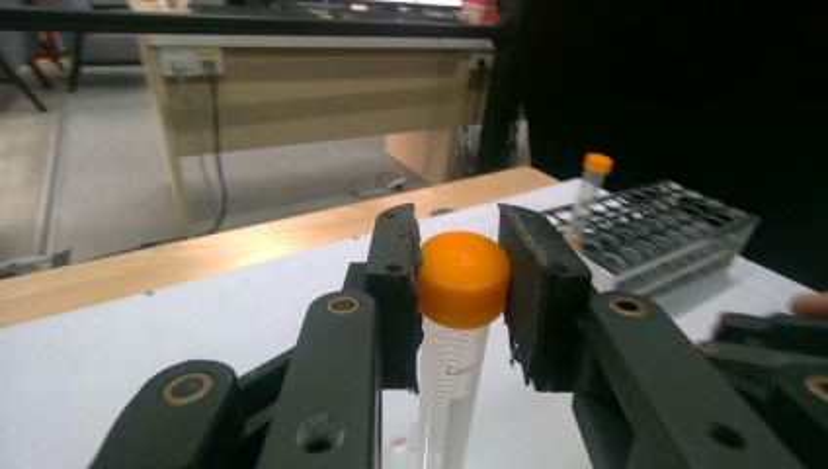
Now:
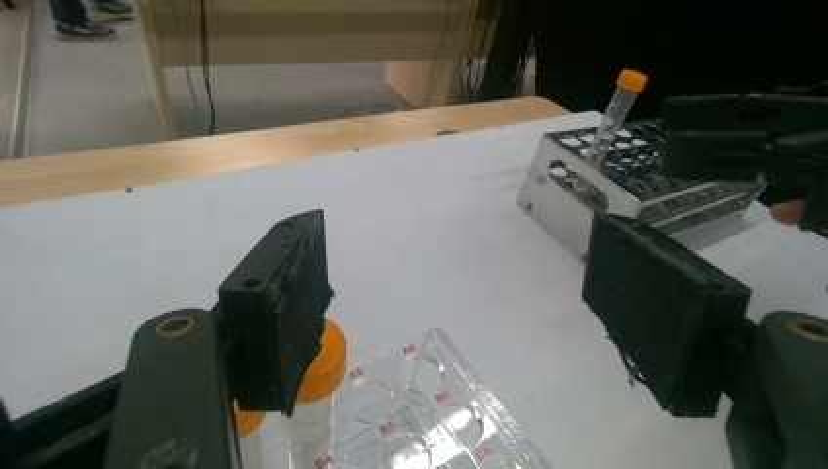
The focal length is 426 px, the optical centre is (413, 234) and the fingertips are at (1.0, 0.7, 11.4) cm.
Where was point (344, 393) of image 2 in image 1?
out of view
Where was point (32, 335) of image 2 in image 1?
[64, 441]
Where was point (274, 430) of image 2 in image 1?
out of view
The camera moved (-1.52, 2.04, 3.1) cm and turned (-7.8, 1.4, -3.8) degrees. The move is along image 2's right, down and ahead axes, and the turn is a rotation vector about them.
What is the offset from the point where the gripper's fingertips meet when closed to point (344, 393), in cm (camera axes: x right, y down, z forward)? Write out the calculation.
In image 1: out of view, so can't triangulate
Estimated depth ≈ 15.7 cm
Right of the camera = (x − centre x) × depth / focal length = (344 − 413) × 15.7 / 426 = -2.5 cm
Down from the camera = (y − centre y) × depth / focal length = (393 − 234) × 15.7 / 426 = 5.9 cm
From the fingertips = (right, down, depth) − fingertips = (-2.5, 5.9, 15.7) − (1.0, 0.7, 11.4) = (-3.5, 5.2, 4.3) cm
Would the fingertips close on that exact spot? no
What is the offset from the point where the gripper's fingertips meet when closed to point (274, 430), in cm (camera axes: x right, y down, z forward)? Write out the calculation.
In image 1: out of view, so can't triangulate
Estimated depth ≈ 14.3 cm
Right of the camera = (x − centre x) × depth / focal length = (274 − 413) × 14.3 / 426 = -4.7 cm
Down from the camera = (y − centre y) × depth / focal length = (430 − 234) × 14.3 / 426 = 6.6 cm
From the fingertips = (right, down, depth) − fingertips = (-4.7, 6.6, 14.3) − (1.0, 0.7, 11.4) = (-5.7, 5.9, 2.9) cm
Would the fingertips close on that exact spot? no
